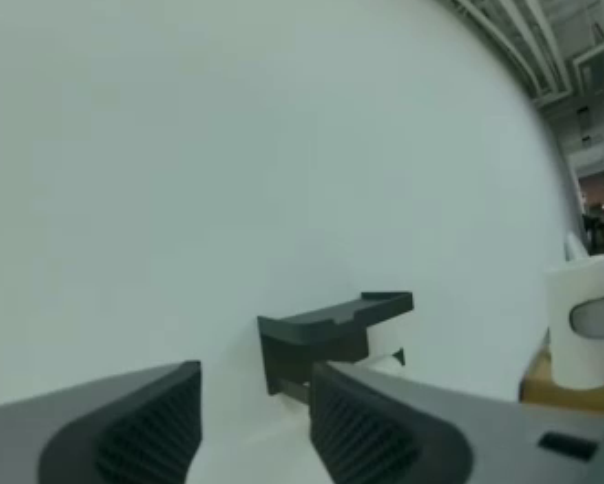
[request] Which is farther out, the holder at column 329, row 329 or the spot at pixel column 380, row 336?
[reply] The farther one is the spot at pixel column 380, row 336.
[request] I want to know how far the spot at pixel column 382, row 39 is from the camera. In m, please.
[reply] 0.62 metres.
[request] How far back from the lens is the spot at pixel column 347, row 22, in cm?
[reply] The camera is 54 centimetres from the spot at pixel column 347, row 22.
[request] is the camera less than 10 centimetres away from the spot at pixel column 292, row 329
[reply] No.
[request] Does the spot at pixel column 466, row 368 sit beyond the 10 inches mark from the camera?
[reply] Yes.
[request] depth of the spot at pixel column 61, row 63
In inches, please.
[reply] Looks like 8 inches.
